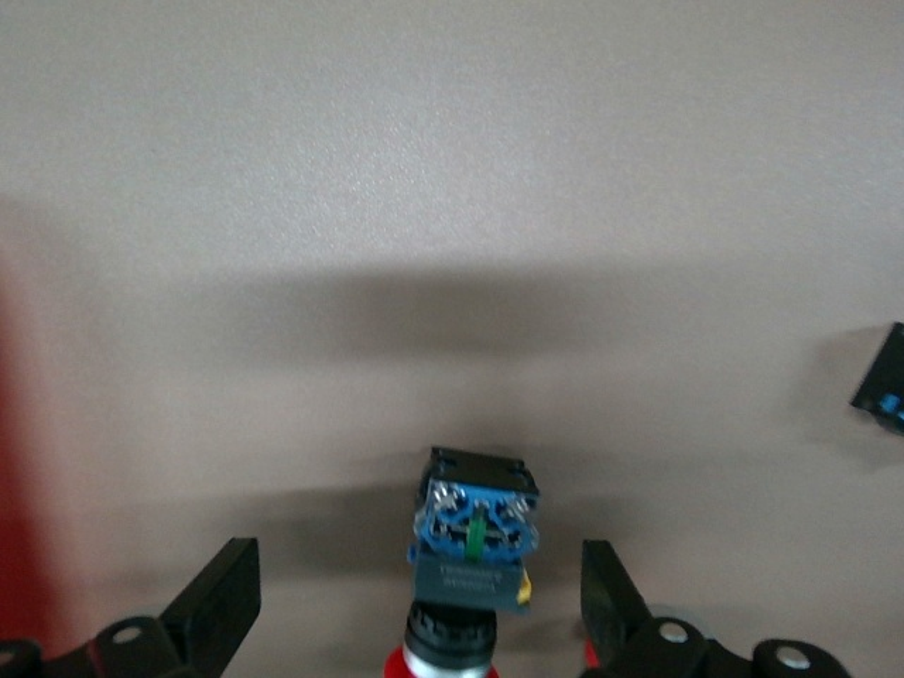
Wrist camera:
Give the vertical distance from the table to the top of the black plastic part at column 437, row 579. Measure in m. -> Its top is 0.028 meters up.
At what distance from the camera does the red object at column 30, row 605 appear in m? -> It's about 0.183 meters away.
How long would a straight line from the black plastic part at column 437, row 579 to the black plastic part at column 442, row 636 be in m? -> About 0.020 meters, straight-line.
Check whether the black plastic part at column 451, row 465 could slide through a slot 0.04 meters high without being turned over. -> Yes.
